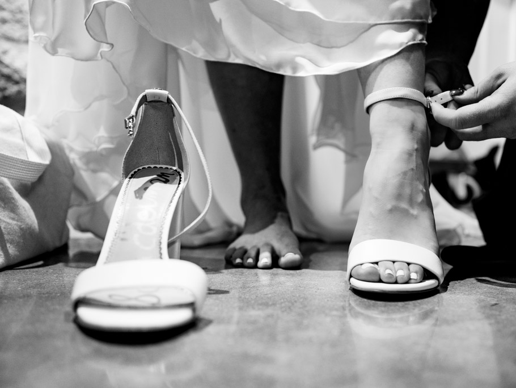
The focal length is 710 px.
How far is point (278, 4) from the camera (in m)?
0.592
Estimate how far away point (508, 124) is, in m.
0.547
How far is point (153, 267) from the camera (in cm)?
45.1
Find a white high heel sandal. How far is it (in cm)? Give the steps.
Position in the image: (146, 232)
Edge pixels: (131, 330), (166, 92)
Apparent span = √((166 - 131)² + (330 - 92)²) = 241 px
True span ≈ 17.0 cm
Depth = focal length × true span / apparent span = 710 × 17.0 / 241 = 50.1 cm
